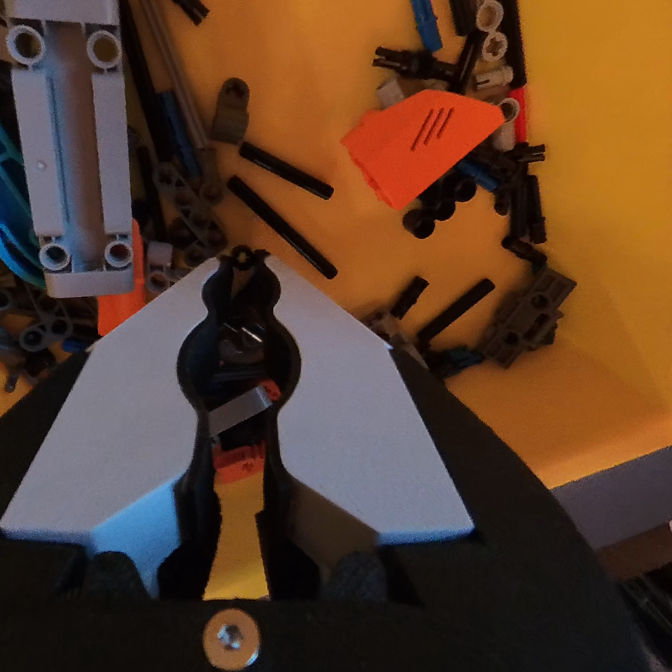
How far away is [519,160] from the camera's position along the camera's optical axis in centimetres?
15.5

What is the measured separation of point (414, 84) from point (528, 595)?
0.13 m

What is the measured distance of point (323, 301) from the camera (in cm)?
11.1

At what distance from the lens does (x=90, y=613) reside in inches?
1.99

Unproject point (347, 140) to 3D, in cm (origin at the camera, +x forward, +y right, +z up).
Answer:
(13.7, 0.1, 5.7)

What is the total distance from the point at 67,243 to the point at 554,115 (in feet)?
0.46

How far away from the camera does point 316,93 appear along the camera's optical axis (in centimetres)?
13.5

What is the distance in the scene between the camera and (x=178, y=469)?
2.77 inches

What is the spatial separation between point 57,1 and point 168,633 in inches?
4.48

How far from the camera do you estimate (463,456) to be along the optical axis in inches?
3.17

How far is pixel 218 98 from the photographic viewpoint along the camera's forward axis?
12.4 cm

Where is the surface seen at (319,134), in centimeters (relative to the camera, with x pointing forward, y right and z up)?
(14.1, -0.6, 6.1)

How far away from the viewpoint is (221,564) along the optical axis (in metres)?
0.16

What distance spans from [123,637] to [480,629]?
0.04 m
